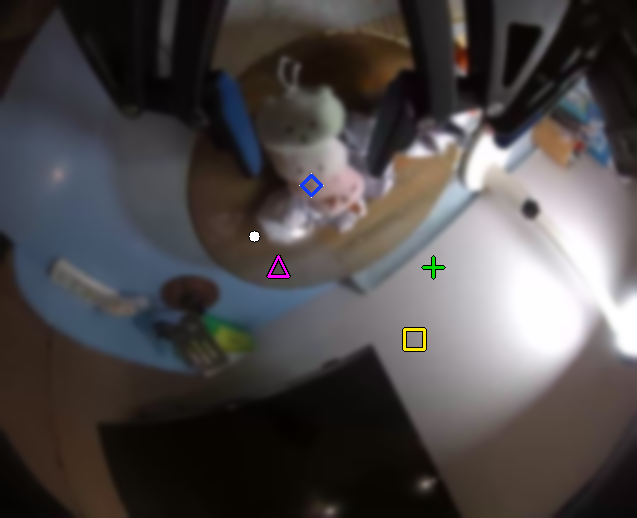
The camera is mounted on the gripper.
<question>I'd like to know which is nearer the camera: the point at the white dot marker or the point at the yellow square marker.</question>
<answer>the point at the white dot marker</answer>
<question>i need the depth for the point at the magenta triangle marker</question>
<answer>0.267m</answer>
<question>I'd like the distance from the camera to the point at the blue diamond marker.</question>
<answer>0.202m</answer>
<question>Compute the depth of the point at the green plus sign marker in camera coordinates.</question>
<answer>0.412m</answer>
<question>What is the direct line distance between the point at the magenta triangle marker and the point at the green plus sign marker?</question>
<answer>0.296m</answer>
